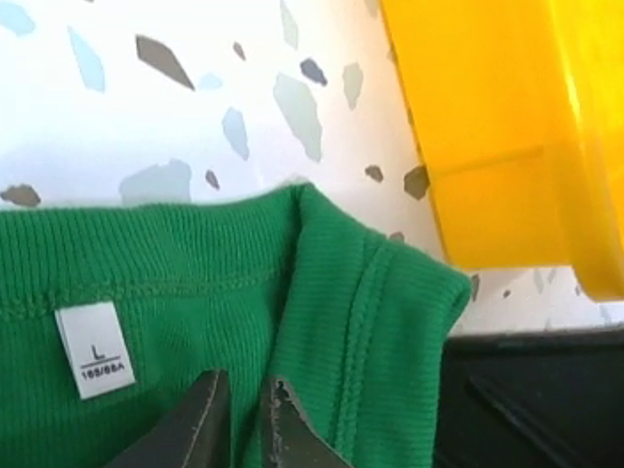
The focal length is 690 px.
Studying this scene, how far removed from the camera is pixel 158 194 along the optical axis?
16.4cm

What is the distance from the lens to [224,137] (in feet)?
0.595

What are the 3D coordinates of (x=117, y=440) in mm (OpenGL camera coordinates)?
(-40, -43, -139)

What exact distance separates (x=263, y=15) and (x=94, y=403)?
0.118 metres

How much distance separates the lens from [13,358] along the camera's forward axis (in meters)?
0.127

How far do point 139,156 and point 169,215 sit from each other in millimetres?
16

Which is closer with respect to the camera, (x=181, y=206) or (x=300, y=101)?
(x=181, y=206)

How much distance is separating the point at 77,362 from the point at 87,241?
2.5 centimetres

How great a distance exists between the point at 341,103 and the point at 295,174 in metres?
0.033

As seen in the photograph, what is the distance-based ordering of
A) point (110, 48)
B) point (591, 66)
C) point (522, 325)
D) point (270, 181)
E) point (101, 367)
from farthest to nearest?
point (591, 66), point (522, 325), point (270, 181), point (110, 48), point (101, 367)

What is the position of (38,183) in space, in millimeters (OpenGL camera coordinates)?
(-57, 11, -143)

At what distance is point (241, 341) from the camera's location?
16.4cm

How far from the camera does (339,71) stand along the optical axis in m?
0.219

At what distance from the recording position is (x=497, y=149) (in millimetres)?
216

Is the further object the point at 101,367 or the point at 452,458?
the point at 452,458

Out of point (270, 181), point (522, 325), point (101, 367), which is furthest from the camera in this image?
point (522, 325)

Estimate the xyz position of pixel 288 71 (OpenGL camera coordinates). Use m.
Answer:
(-0.007, 0.047, -0.202)

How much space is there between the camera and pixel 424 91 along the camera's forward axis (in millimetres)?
232

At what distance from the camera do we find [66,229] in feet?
0.452

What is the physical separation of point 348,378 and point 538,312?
0.515 ft

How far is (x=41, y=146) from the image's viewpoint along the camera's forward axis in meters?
0.144

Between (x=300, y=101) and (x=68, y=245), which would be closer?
(x=68, y=245)

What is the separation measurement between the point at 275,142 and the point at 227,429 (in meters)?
0.087
